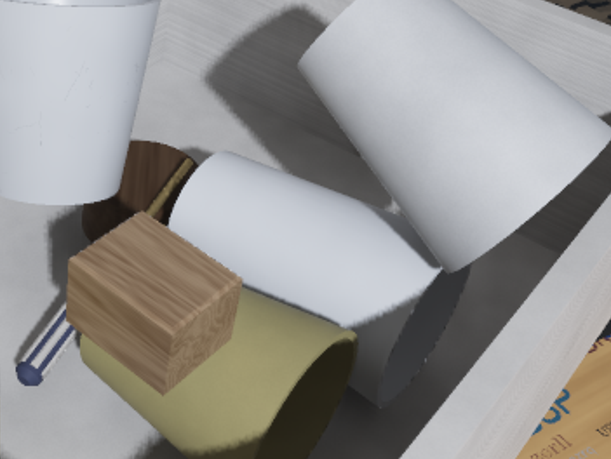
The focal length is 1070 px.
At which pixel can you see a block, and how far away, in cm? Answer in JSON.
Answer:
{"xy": [152, 299], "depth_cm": 33.5}

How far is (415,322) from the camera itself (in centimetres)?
47.8

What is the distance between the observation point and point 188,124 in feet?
1.948

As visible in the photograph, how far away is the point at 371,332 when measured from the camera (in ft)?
1.352

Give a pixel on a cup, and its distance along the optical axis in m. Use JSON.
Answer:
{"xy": [248, 397], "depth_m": 0.361}

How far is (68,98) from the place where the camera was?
42.2 centimetres

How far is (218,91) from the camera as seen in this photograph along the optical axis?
0.625m
